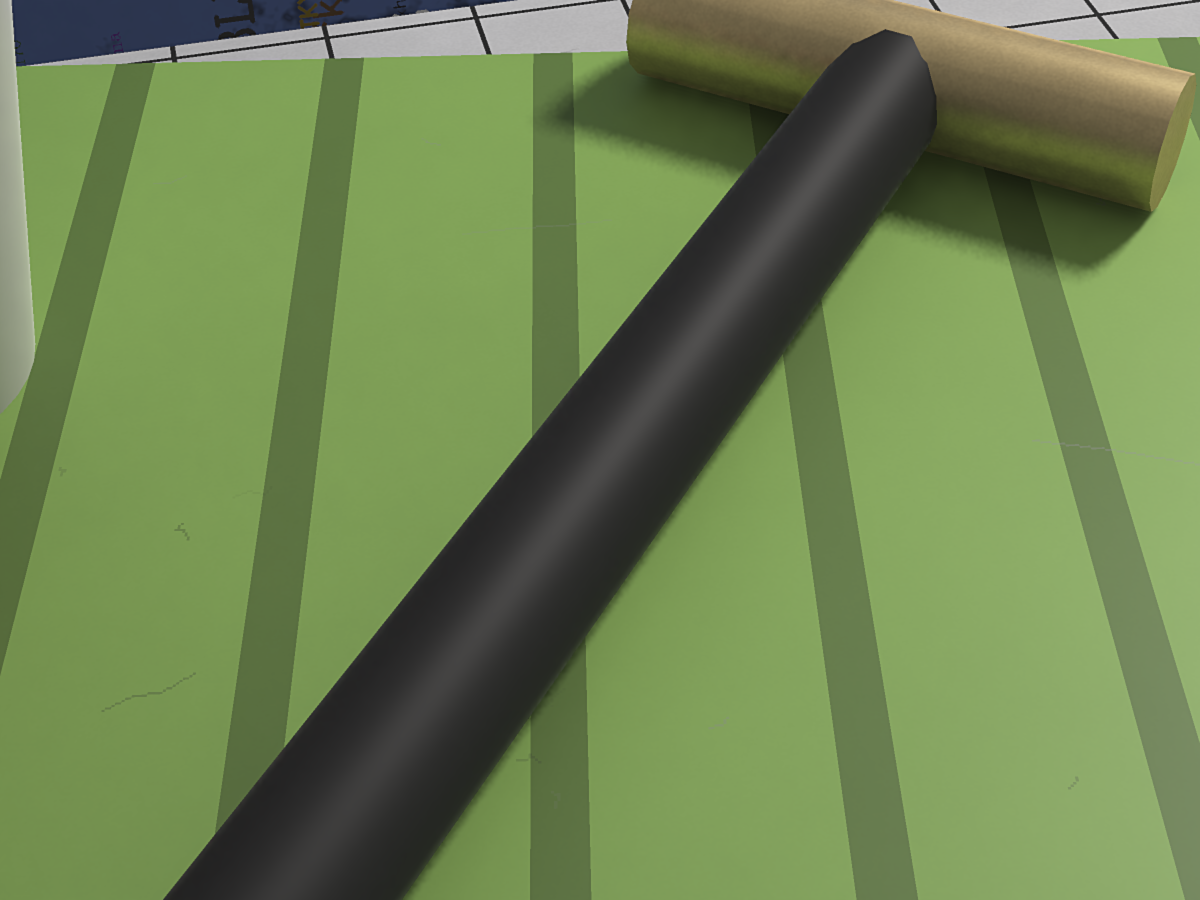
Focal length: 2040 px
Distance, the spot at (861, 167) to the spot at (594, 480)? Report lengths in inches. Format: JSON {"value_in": 3.8}
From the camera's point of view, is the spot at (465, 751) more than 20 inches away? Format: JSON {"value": false}
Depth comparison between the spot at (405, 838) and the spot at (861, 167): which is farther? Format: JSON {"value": "spot at (861, 167)"}
